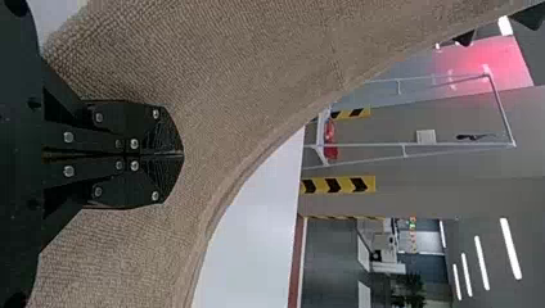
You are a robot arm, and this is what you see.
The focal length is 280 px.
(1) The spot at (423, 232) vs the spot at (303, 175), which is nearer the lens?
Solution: spot at (303, 175)
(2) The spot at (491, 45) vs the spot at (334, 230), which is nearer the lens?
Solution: spot at (491, 45)
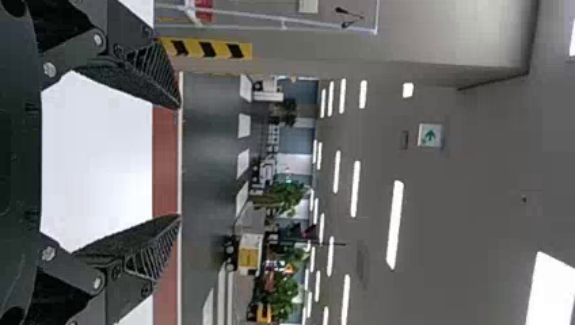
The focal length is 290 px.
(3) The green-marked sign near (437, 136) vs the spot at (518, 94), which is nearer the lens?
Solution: spot at (518, 94)
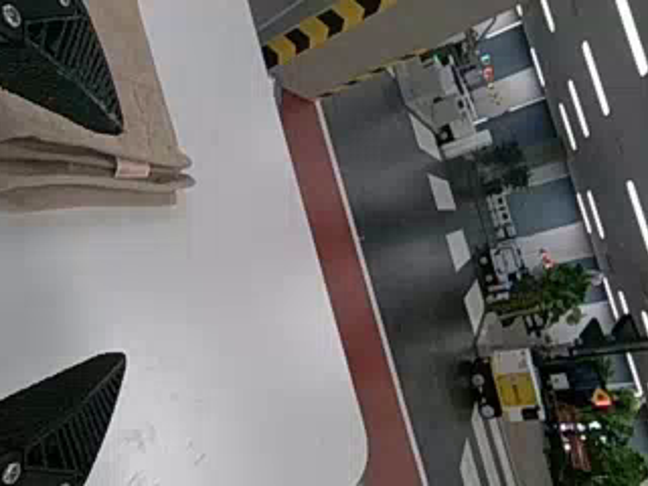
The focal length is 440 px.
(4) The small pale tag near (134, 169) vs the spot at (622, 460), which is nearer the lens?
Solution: small pale tag near (134, 169)
